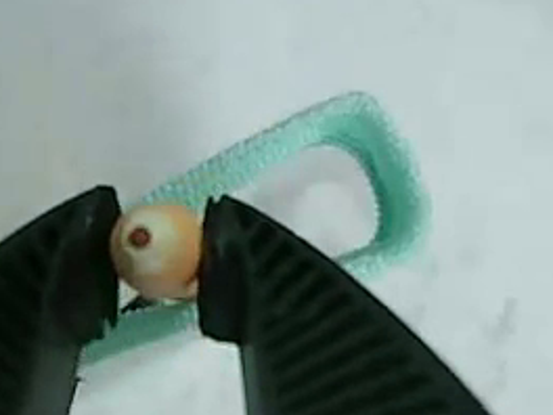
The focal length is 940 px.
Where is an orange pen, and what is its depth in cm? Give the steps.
Position in the image: (156, 252)
Opposite edges: (156, 206), (156, 302)
Size in pixels = 302 − 206 = 96 px
True size ≈ 1.4 cm
Distance from the camera = focal length × true size ÷ size in pixels = 940 × 1.4 ÷ 96 = 13.7 cm
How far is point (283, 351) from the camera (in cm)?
10.2
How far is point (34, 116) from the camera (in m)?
0.350
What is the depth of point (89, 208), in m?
0.129
